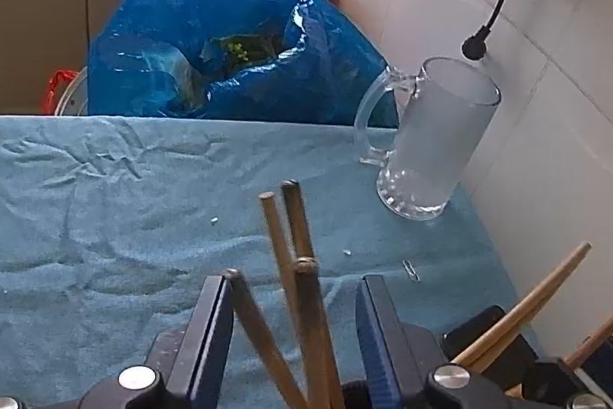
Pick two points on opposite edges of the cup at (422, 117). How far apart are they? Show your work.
Real span ~ 16.1 cm
Opposite edges: (380, 197), (453, 58)
Span in pixels = sqrt((453 - 380)**2 + (197 - 58)**2) = 157 px
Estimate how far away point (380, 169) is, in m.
0.510
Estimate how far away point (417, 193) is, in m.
0.456
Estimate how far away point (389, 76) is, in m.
0.407
